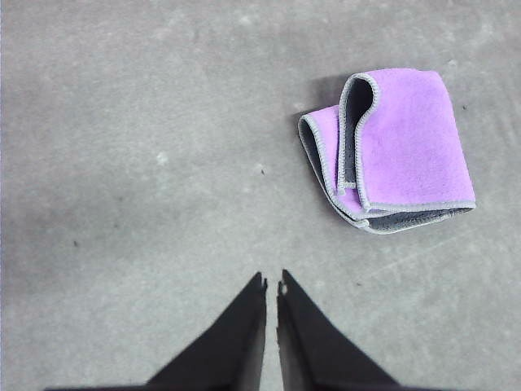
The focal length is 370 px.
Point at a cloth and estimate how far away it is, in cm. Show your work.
Pixel: (384, 151)
Endpoints: (363, 72), (403, 229)
Apparent size = sqrt((403 - 363)**2 + (229 - 72)**2) = 162 px
Physical size ~ 13.3 cm
Distance from the camera = focal length * physical size / apparent size = 370 * 13.3 / 162 = 30.4 cm
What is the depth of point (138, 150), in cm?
28.9
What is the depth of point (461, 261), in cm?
33.8
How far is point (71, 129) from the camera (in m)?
0.280
